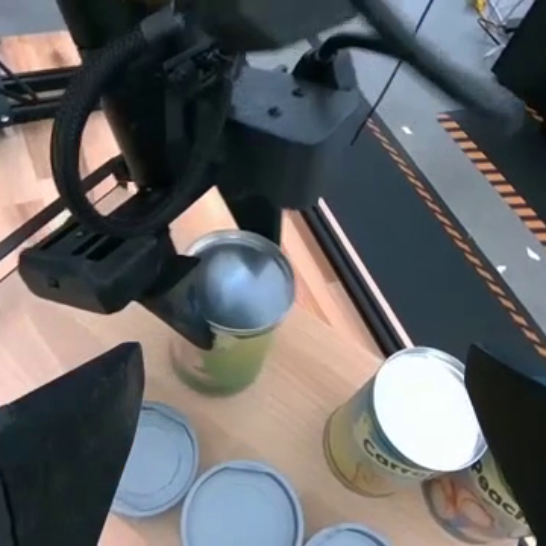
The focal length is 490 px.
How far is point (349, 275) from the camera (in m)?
0.590
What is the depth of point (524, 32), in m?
2.219
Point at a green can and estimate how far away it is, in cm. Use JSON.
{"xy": [241, 290], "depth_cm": 26.6}
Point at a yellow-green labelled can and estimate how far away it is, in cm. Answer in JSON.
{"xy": [402, 434], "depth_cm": 25.5}
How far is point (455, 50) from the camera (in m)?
2.503
